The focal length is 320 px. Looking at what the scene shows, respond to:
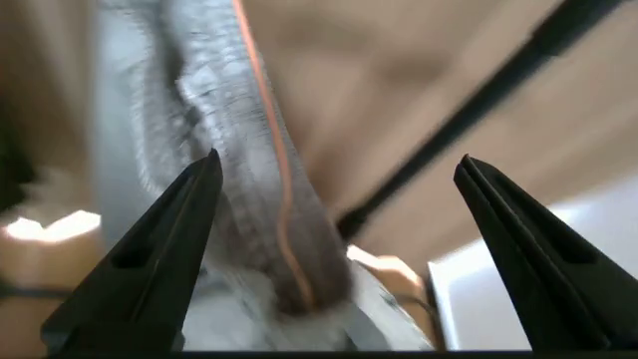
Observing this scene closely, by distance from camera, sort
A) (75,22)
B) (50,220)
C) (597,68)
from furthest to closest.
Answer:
1. (50,220)
2. (597,68)
3. (75,22)

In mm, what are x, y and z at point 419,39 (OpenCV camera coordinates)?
(167, -228, 522)

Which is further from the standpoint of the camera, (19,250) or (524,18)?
(19,250)

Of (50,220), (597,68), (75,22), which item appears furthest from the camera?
(50,220)

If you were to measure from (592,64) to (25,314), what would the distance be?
1359 millimetres

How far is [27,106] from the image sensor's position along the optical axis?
0.530m

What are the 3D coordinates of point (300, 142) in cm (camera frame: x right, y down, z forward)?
(-3.6, -8.4, 72.8)

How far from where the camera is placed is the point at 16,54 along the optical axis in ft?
1.470

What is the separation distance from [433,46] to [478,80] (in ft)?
0.499

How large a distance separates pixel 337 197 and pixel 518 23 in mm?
639

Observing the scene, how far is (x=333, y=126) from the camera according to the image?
2.292ft

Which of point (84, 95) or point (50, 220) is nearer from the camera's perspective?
point (84, 95)

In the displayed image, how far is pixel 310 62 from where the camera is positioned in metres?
0.532

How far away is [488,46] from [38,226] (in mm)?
1141

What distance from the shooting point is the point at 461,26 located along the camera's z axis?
1.670 feet

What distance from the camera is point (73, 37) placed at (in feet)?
1.428

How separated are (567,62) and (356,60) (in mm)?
423

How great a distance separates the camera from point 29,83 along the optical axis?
1.615ft

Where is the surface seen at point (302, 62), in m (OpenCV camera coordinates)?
(-0.023, -0.193, 0.529)

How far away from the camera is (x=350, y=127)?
0.707 metres

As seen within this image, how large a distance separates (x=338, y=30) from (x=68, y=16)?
1.185ft

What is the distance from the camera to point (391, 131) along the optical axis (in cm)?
74.8

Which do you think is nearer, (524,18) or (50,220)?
(524,18)
